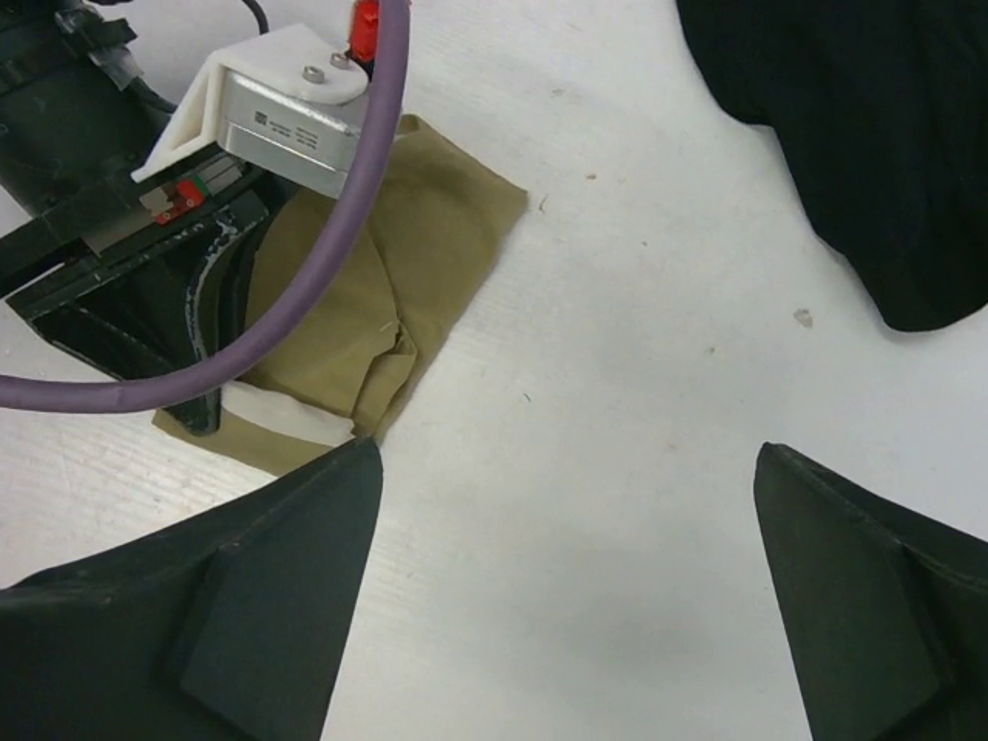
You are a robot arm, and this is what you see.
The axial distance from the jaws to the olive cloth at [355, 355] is 12.0 cm.
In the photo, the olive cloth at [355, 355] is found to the left of the gripper.
